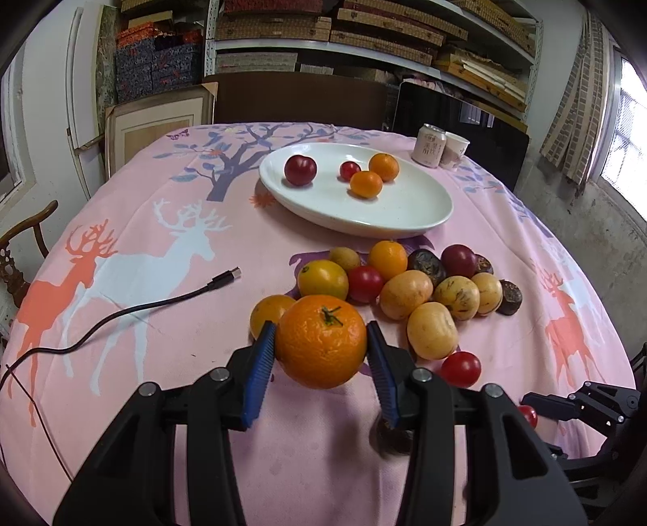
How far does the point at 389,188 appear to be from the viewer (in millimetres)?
346

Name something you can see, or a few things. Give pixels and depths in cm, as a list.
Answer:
- pink tablecloth [162,308]: 16.6 cm
- big orange [322,341]: 9.9 cm

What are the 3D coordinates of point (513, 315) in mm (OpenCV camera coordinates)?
(210, 53, 205)

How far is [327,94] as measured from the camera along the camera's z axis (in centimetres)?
97.2

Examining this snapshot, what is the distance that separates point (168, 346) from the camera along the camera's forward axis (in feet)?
0.480

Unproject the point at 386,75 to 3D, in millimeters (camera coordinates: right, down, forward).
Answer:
(355, -1012, 991)

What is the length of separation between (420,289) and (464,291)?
44 millimetres

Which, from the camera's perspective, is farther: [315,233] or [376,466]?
[315,233]

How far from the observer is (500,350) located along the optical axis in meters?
0.175

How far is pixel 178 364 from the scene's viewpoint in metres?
0.139

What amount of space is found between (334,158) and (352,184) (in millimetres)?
111

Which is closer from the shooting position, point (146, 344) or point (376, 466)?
point (376, 466)

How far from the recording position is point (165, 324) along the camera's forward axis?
15.8 centimetres

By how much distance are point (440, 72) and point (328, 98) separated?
2.154 feet

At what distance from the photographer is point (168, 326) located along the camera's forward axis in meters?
0.157

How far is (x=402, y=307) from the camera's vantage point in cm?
17.2

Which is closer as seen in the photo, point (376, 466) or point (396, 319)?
point (376, 466)

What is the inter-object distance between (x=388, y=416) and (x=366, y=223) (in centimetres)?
17.0
